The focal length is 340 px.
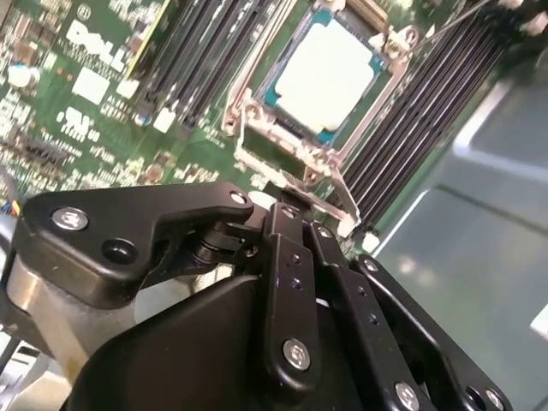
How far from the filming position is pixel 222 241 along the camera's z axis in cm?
10.7

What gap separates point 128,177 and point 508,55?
0.228 metres

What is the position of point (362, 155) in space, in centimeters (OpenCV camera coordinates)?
(5.1, -2.8, 19.4)

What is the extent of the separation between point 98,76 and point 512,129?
217mm

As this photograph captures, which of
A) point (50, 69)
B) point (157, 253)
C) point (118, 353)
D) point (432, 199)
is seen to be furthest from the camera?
point (432, 199)

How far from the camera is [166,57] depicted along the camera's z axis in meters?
0.161

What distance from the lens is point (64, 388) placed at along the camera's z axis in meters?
0.122

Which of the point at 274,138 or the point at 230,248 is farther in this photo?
the point at 274,138

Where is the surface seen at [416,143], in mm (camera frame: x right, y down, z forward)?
(86, -37, 202)

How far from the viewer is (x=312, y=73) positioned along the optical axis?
173mm

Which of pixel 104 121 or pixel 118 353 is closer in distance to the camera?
pixel 118 353

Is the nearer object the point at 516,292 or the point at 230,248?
the point at 230,248

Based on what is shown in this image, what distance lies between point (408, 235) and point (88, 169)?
0.603 ft

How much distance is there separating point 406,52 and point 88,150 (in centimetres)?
17.6

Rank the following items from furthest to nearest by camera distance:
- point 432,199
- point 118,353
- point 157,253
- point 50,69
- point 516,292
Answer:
point 432,199
point 50,69
point 516,292
point 157,253
point 118,353

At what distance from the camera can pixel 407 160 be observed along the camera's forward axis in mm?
205

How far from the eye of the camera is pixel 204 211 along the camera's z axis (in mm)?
97

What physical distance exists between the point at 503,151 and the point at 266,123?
5.00 inches

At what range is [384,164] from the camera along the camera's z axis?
203 millimetres

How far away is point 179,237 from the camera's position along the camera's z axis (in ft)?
0.317

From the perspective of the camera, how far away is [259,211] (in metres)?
0.123

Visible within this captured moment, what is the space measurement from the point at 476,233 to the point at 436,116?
2.94 inches

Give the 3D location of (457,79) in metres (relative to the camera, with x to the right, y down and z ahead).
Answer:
(0.107, -0.073, 0.195)
